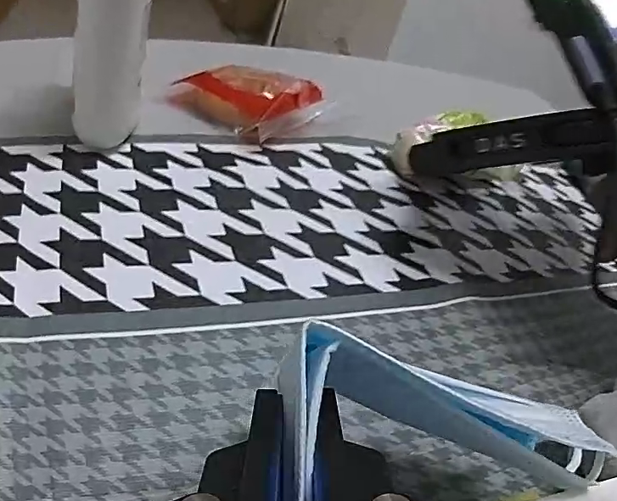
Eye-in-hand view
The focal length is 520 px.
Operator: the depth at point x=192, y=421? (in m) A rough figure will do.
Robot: It's 0.15 m away.
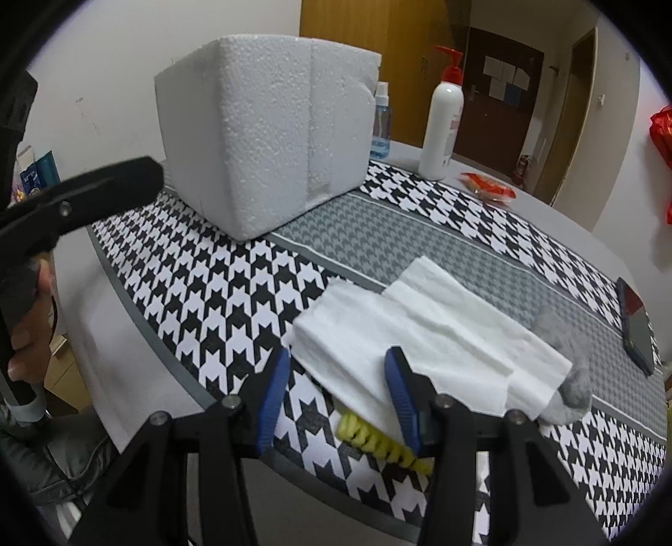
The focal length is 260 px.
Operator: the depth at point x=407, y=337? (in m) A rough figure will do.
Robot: It's 0.12 m away.
